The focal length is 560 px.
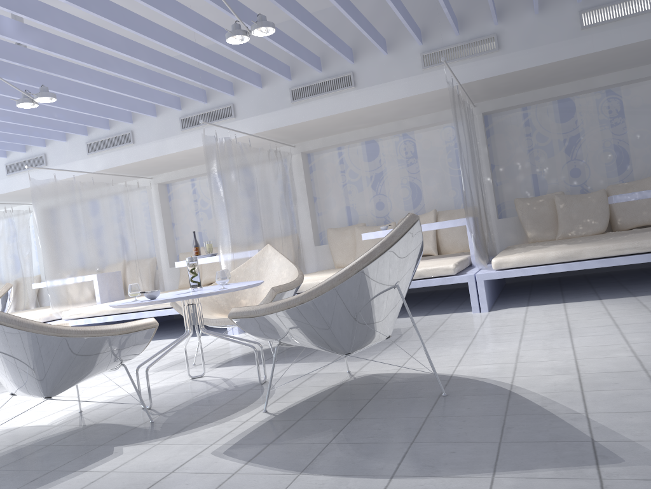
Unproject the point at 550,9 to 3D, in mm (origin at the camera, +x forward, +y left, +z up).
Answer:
(4986, -1988, 2072)

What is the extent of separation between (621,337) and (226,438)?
6.66 feet

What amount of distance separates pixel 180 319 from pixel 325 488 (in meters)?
6.19

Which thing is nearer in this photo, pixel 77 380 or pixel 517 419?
pixel 517 419

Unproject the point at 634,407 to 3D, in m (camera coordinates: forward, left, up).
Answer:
(1.86, -1.02, -0.54)

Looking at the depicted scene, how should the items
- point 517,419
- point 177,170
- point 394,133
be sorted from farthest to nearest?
1. point 177,170
2. point 394,133
3. point 517,419

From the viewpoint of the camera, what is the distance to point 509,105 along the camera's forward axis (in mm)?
6092

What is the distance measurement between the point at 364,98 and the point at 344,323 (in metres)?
3.83

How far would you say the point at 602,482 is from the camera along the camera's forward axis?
1382 millimetres

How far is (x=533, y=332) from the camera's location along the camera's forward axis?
329 cm

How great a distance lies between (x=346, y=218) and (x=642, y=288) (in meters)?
3.53

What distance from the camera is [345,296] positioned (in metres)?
2.20

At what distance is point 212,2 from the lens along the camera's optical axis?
3902 millimetres

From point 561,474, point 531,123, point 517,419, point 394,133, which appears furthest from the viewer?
point 394,133

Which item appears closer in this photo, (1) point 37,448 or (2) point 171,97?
(1) point 37,448

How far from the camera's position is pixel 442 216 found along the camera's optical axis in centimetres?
632

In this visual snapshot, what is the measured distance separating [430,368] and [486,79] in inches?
134

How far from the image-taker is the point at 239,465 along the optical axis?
1.86 meters

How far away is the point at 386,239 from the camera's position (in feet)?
7.36

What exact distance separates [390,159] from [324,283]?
4851mm

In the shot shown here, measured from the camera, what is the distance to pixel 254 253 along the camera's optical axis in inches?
227

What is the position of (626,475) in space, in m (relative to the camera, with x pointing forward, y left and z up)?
(1.40, -0.75, -0.57)

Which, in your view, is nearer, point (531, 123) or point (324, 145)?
point (531, 123)
